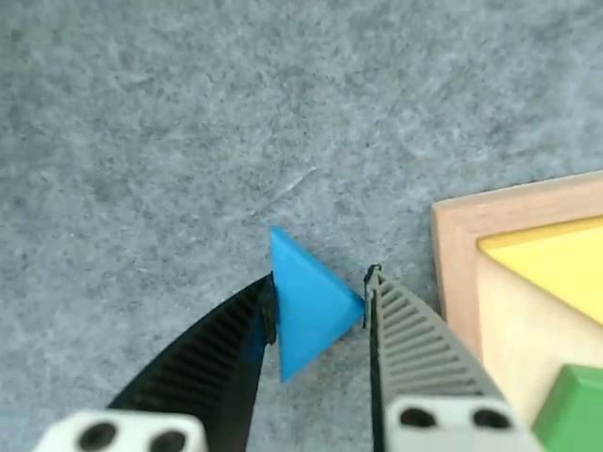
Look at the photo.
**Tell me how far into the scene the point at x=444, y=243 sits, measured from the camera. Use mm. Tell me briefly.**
It's 120 mm away.

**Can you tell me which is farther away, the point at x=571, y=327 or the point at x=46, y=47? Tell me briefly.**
The point at x=571, y=327 is further away.

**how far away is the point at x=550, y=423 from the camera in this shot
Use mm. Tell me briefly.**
143 mm, roughly.

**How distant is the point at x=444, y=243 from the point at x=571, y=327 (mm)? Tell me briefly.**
Around 54 mm, point to point.

